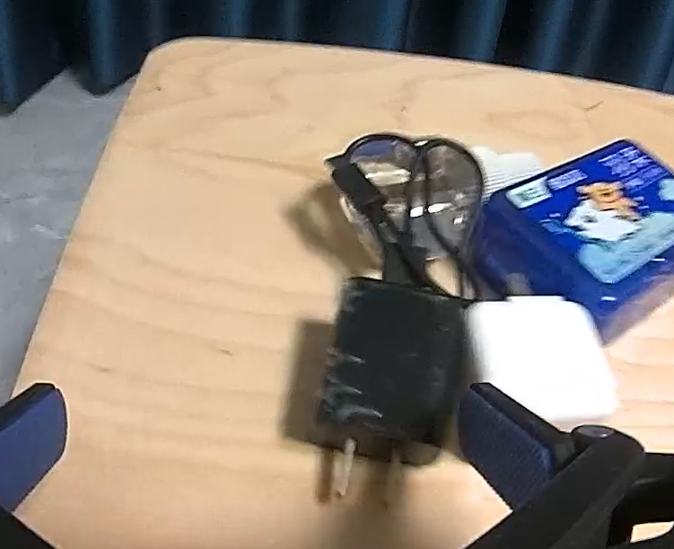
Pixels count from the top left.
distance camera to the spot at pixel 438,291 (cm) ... 20.1
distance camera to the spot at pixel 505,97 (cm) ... 33.0
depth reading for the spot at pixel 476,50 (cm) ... 86.4
